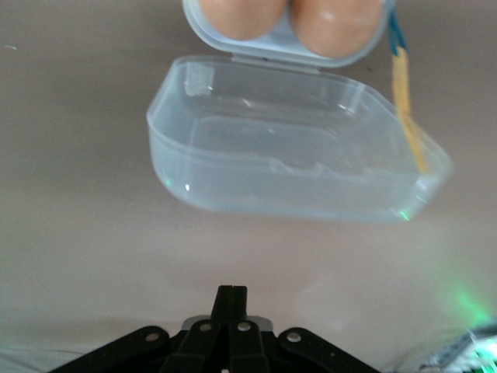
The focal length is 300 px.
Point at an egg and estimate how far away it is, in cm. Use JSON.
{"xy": [241, 19], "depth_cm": 12.7}
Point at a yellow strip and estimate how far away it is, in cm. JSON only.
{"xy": [401, 89], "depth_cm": 21.2}
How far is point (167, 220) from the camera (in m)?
0.29
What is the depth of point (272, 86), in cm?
20.4
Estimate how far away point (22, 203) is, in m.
0.26
